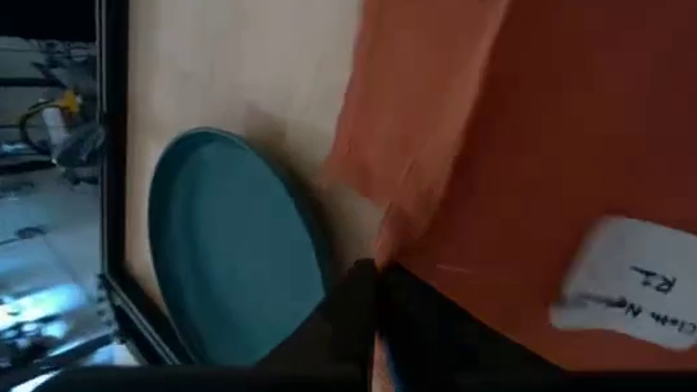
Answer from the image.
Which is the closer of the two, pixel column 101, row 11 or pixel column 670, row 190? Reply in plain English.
Pixel column 670, row 190, I think.
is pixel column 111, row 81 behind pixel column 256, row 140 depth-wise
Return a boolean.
true
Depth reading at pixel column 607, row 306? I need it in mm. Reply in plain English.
Estimated at 155 millimetres.
